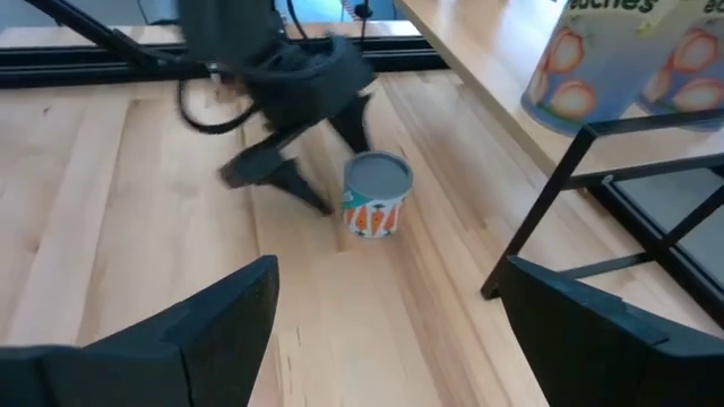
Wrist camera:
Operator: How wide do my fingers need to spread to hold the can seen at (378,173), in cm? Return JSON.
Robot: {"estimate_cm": 5.5}
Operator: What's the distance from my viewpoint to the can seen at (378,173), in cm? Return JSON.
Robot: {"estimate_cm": 34.7}
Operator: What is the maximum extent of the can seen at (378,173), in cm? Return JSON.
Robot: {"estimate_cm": 8.3}
